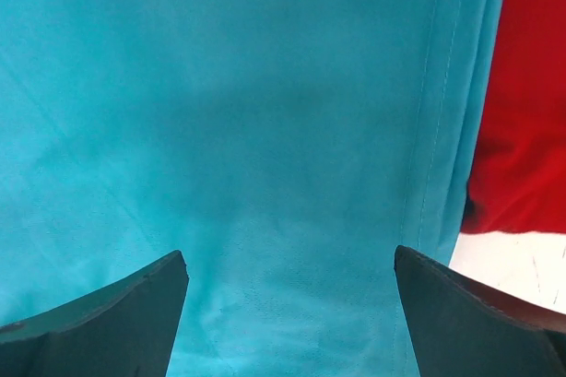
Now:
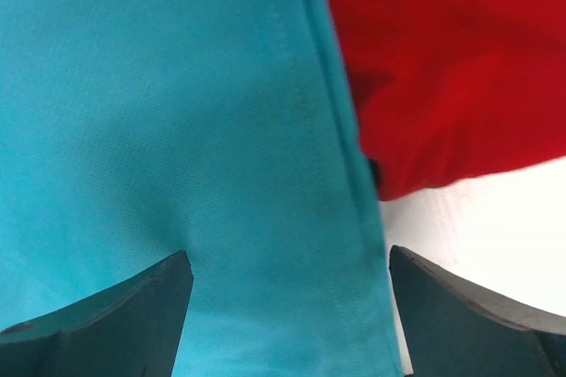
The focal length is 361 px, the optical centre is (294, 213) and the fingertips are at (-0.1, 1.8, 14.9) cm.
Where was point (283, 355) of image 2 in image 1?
[335, 338]
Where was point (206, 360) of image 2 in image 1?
[261, 329]
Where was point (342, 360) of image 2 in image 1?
[381, 353]
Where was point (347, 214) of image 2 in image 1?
[433, 237]
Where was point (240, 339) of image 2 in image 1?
[302, 318]
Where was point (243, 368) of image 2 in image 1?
[293, 342]
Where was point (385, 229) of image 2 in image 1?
[455, 256]
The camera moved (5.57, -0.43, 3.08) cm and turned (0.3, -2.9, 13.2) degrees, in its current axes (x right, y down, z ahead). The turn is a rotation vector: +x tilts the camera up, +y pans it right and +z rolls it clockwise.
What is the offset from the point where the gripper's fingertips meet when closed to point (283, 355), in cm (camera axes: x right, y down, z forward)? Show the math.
In image 1: (335, 338)
Lens distortion: small
Corrected for the turn = (335, 338) rotated by (-0.3, 2.9, -13.2) degrees = (382, 326)
Parallax in x = 382 - 283 = 99 px
Pixels from centre = 382 - 294 = 88 px
Depth = (focal length · move right - pixels from centre · move ahead) / parallax = (361 · 5.57 - 88 · 3.08) / 99 = (2010.77 - 271.04) / 99 = 1739.73 / 99 = 17.6 cm
Right of the camera = (x - centre x) · depth / focal length = (283 - 294) · 17.6 / 361 = -0.5 cm
Down from the camera = (y - centre y) · depth / focal length = (355 - 213) · 17.6 / 361 = 6.9 cm
From the fingertips = (right, down, depth) - fingertips = (-0.5, 6.9, 17.6) - (-0.1, 1.8, 14.9) = (-0.4, 5.1, 2.7) cm
Would closing now pinch that exact spot? no
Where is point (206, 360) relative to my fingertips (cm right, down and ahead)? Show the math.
In image 1: (261, 329)
Lens distortion: small
Corrected for the turn = (261, 329) rotated by (-0.3, 2.9, -13.2) degrees = (307, 333)
Parallax in x = 307 - 206 = 101 px
Pixels from centre = 307 - 294 = 13 px
Depth = (focal length · move right - pixels from centre · move ahead) / parallax = (361 · 5.57 - 13 · 3.08) / 101 = (2010.77 - 40.04) / 101 = 1970.73 / 101 = 19.5 cm
Right of the camera = (x - centre x) · depth / focal length = (206 - 294) · 19.5 / 361 = -4.8 cm
Down from the camera = (y - centre y) · depth / focal length = (360 - 213) · 19.5 / 361 = 7.9 cm
From the fingertips = (right, down, depth) - fingertips = (-4.8, 7.9, 19.5) - (-0.1, 1.8, 14.9) = (-4.7, 6.1, 4.6) cm
Would closing now pinch that exact spot? no
